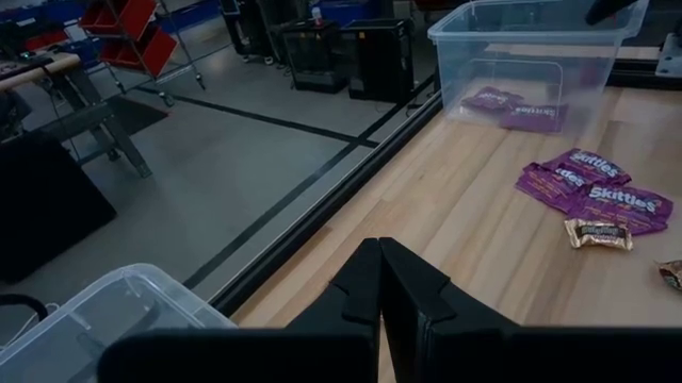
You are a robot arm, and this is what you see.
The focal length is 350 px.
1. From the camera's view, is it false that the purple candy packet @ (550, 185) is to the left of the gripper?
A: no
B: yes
B
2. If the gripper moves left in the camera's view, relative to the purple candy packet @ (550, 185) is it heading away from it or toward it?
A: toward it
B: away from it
B
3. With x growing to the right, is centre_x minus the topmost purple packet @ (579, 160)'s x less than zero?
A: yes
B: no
A
